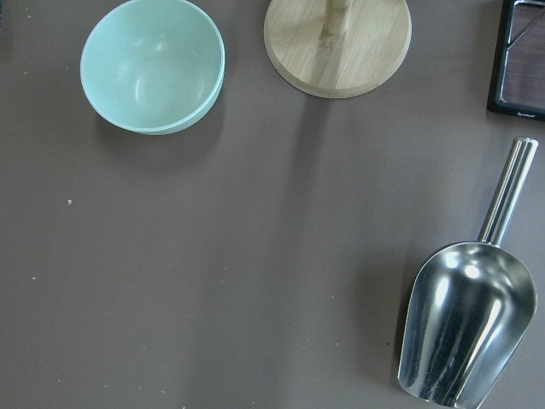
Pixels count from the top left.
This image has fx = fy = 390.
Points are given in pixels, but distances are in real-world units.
Between pixel [44, 31] and pixel [115, 24], the distance is 123 millimetres.
The Euclidean distance from pixel [252, 146] to pixel [309, 392] measures 239 millimetres.
Looking at pixel [44, 31] and pixel [454, 179], the one further back is pixel [44, 31].
Pixel [454, 179] and pixel [134, 193] sit about 314 millimetres from each other.
The camera sees pixel [202, 111] at a depth of 357 millimetres.
The estimated depth of pixel [309, 392] from the camera is 358 millimetres.
